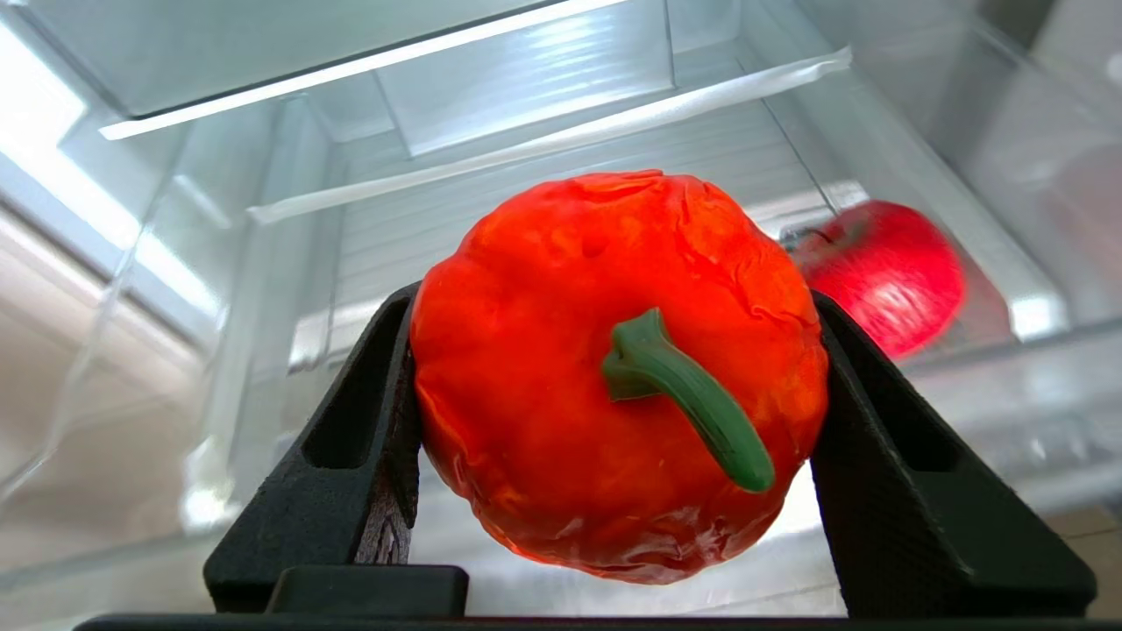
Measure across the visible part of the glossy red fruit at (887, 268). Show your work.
Physical size ≈ 8.0 cm
Endpoints: (831, 218), (950, 324)
Size in pixels = √((950 − 831)² + (324 − 218)²) = 159 px
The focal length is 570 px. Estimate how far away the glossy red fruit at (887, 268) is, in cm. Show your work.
Depth = focal length × physical size / size in pixels = 570 × 8.0 / 159 = 28.7 cm
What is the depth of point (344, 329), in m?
0.43
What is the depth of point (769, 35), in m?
0.50
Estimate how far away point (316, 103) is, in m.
0.52
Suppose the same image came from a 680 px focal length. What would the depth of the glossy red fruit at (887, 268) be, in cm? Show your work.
Depth = focal length × physical size / size in pixels = 680 × 8.0 / 159 = 34.2 cm
